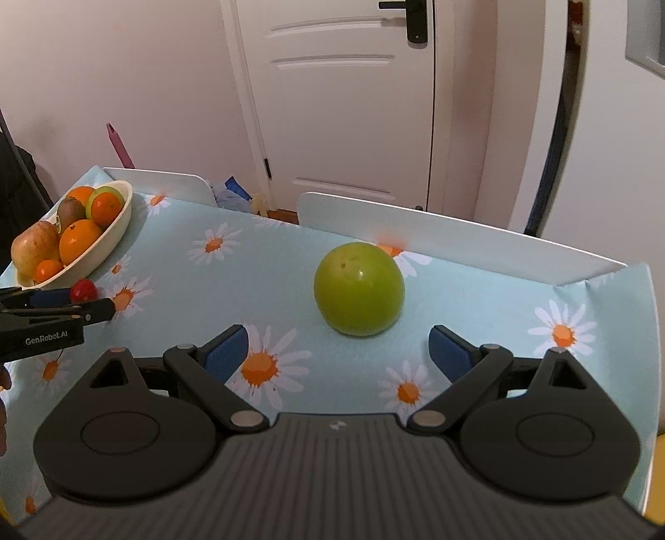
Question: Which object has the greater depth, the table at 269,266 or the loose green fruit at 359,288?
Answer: table

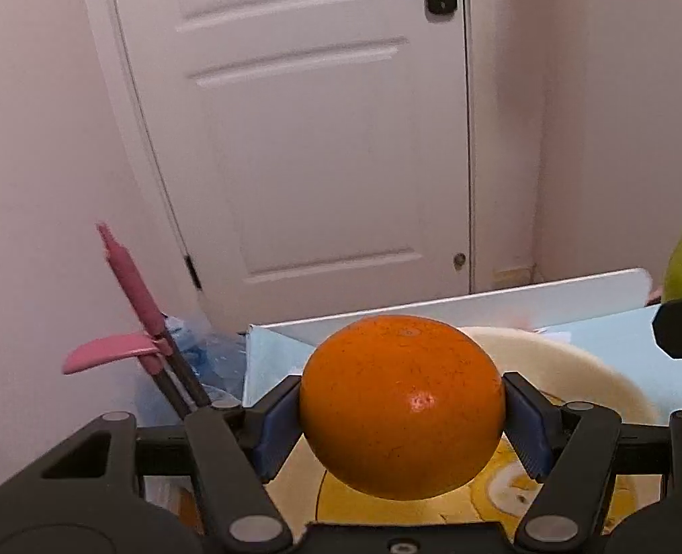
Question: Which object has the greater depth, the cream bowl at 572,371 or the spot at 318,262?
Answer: spot at 318,262

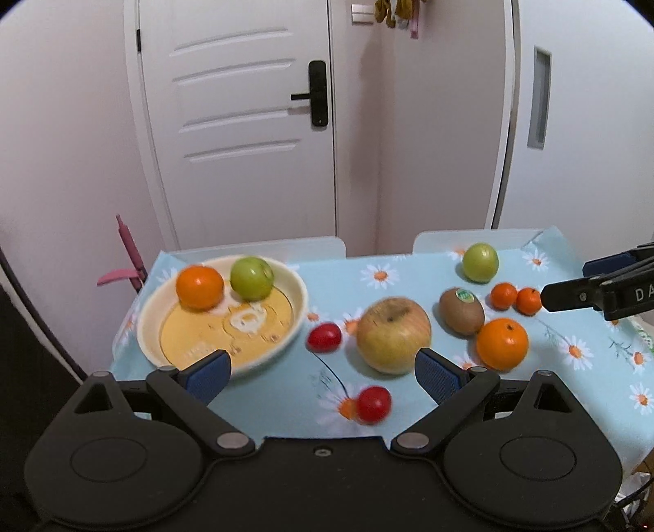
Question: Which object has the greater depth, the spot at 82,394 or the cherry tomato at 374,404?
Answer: cherry tomato at 374,404

